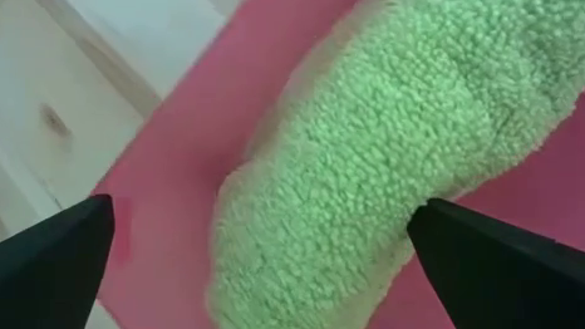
Which way does the lime green towel located at <443, 94> travel if it's shoved outward, away from the photo's middle, right or left?
right

If the photo were mistakenly rotated 180 degrees and then flipped top-to-bottom, which side of centre would the pink basket located at <564, 197> be on, left or right?
left

